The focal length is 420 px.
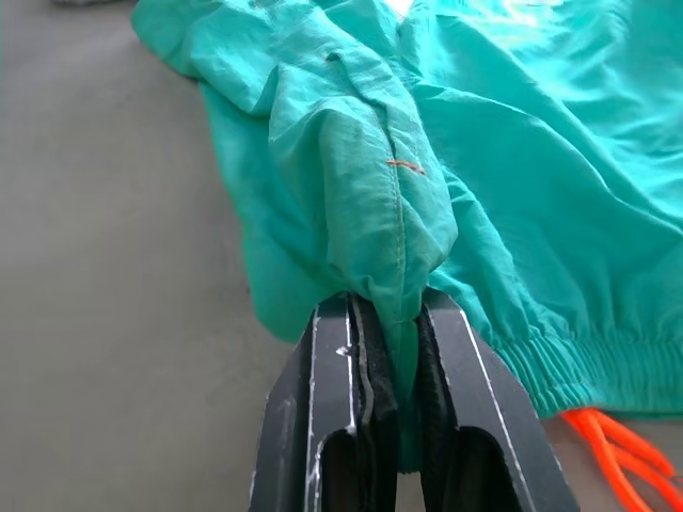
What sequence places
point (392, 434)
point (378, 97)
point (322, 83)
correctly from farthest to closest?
point (322, 83) → point (378, 97) → point (392, 434)

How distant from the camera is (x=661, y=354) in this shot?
11.7 cm

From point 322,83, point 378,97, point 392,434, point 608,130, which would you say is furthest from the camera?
point 608,130

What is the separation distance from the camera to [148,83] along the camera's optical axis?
26.4 centimetres

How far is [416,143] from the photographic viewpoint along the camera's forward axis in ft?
0.337

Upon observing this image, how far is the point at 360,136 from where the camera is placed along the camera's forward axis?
0.306 feet

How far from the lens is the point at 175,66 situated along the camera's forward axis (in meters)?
0.261

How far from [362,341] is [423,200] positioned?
0.114 ft

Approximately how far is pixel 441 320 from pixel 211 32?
0.212 meters

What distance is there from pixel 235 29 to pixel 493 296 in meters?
0.193

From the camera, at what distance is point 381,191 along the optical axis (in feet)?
0.280

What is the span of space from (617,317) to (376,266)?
92 millimetres

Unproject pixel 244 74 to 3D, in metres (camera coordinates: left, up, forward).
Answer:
(0.049, 0.089, 0.208)

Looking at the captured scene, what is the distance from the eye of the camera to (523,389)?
2.48 inches

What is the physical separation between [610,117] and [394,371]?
0.706 ft

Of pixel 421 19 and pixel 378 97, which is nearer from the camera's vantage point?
pixel 378 97

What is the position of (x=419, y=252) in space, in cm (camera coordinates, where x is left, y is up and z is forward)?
(-1.5, 0.0, 7.9)

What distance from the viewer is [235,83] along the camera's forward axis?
20.5 centimetres

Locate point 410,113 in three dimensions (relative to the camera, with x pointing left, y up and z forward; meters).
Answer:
(-0.019, 0.038, 0.116)

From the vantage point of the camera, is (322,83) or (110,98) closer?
(322,83)

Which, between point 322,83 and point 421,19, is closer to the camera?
point 322,83

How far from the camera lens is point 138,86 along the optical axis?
0.263 meters
